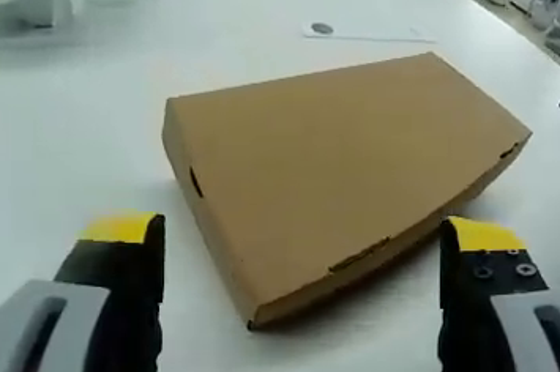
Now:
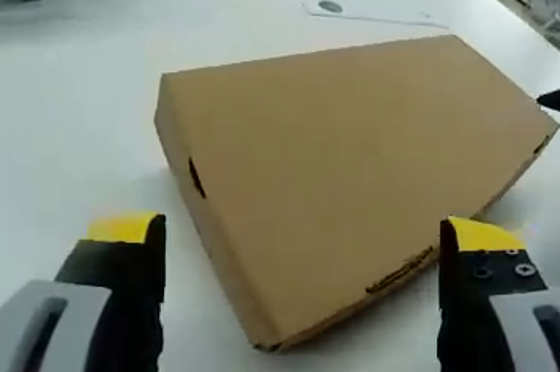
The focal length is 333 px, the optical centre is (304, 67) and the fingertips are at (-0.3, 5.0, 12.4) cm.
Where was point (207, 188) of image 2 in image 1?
[204, 190]
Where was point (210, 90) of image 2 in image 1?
[213, 112]
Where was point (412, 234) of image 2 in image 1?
[383, 222]
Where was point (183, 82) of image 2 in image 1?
[188, 106]
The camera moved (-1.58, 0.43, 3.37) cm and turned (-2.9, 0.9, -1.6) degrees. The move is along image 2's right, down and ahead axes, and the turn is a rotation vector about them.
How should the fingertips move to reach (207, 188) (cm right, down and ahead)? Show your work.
Same point in image 1: (204, 190)
Lens distortion: too large to triangulate
Estimated depth ≈ 13.8 cm
Right of the camera ≈ -4.3 cm
Down from the camera ≈ 5.4 cm
Offset = (right, down, depth) − fingertips = (-4.3, 5.4, 13.8) − (-0.3, 5.0, 12.4) = (-4.0, 0.4, 1.4) cm
Between the fingers? maybe
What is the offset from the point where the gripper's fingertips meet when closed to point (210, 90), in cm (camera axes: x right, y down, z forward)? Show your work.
Same point in image 1: (213, 112)
Lens distortion: small
Without the rotation = (213, 112) rotated by (2.9, -0.9, 1.6) degrees = (207, 92)
Disparity in x = 207 − 210 = -3 px, too small to triangulate
Estimated depth ≈ 18.7 cm
Right of the camera ≈ -5.4 cm
Down from the camera ≈ 1.4 cm
Offset = (right, down, depth) − fingertips = (-5.4, 1.4, 18.7) − (-0.3, 5.0, 12.4) = (-5.1, -3.6, 6.3) cm
Between the fingers? no
